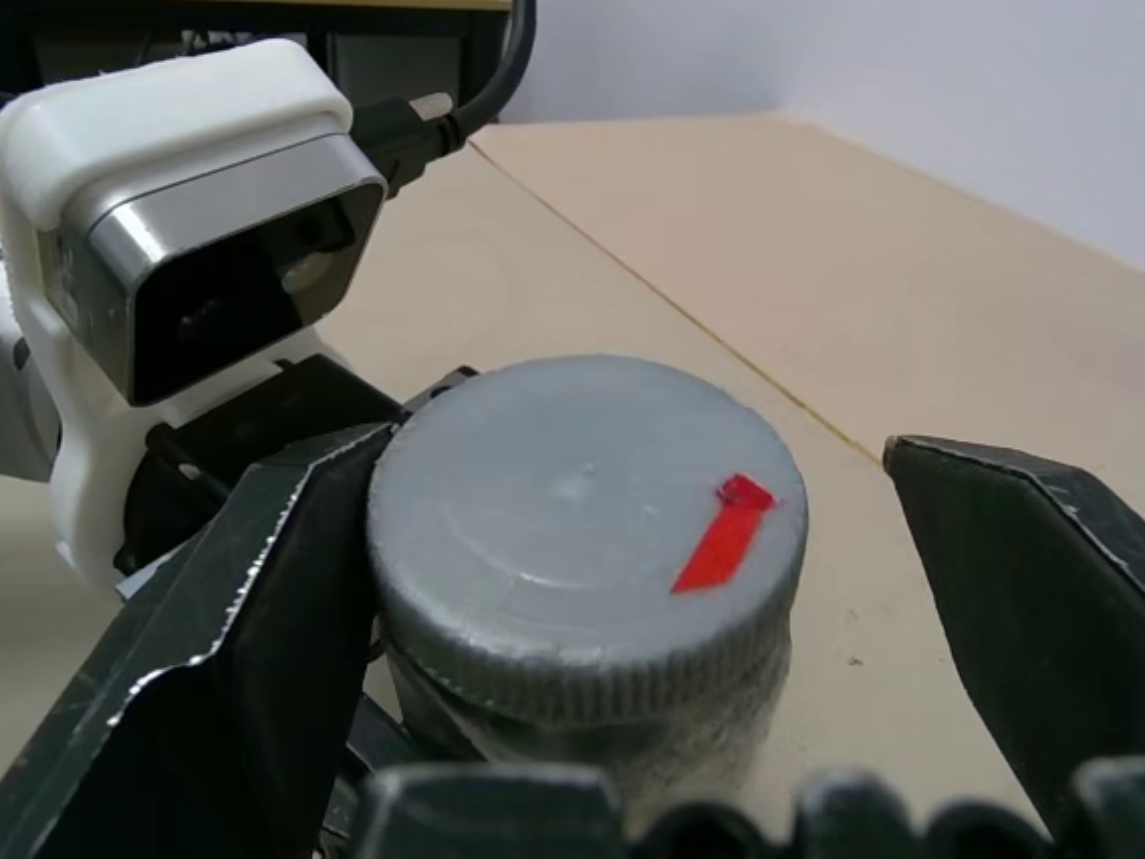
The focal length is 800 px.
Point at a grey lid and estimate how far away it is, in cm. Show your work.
Position in the image: (545, 501)
Edge pixels: (369, 540), (805, 540)
Apparent span = 805 - 369 = 436 px
Physical span: about 4.3 cm
Depth = focal length * physical span / apparent span = 800 * 4.3 / 436 = 7.9 cm
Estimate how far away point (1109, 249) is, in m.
0.624
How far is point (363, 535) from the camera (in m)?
0.085
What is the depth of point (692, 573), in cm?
7.6
